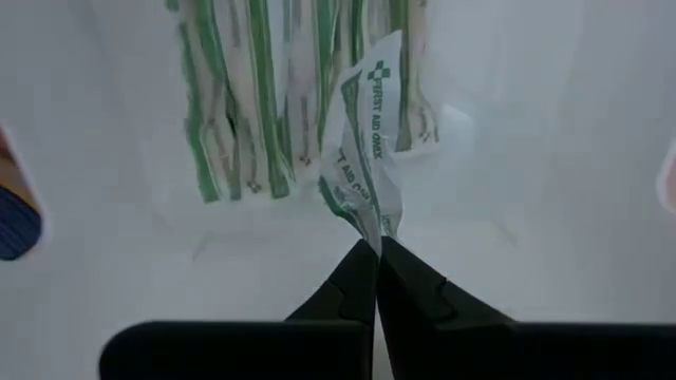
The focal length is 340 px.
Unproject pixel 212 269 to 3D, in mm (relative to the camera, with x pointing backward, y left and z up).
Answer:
(-170, 63, -39)

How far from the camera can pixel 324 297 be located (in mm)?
66

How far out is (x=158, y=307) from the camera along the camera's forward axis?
0.584 ft

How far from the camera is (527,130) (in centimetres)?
14.6

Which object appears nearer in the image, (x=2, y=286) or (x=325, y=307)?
(x=325, y=307)

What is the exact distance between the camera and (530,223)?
0.17 meters

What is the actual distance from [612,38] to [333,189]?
123mm

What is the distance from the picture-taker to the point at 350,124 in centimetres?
10.5

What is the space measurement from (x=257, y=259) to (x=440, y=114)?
108mm

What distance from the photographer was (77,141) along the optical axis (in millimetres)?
137

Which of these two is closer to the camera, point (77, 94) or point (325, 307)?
point (325, 307)

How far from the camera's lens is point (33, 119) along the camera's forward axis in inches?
5.21

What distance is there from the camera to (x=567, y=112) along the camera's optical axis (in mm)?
143

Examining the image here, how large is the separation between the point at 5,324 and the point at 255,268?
133 mm

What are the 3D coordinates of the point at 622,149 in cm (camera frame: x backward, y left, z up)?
(-15.2, -12.8, 1.9)

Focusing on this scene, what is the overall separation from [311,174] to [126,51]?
8.3 cm

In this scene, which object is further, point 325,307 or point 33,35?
point 33,35

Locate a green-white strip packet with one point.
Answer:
(367, 138)
